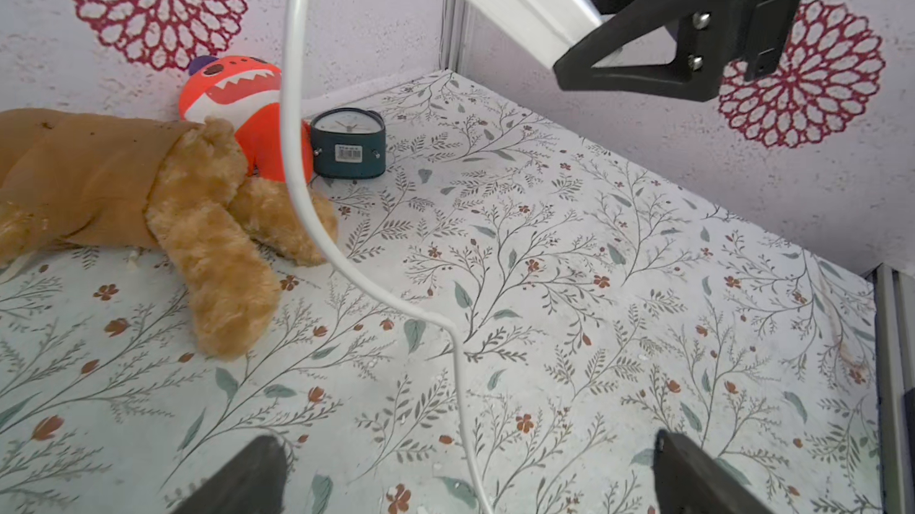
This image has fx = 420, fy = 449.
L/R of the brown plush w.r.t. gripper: Left.
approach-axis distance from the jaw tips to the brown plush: 0.208 m.
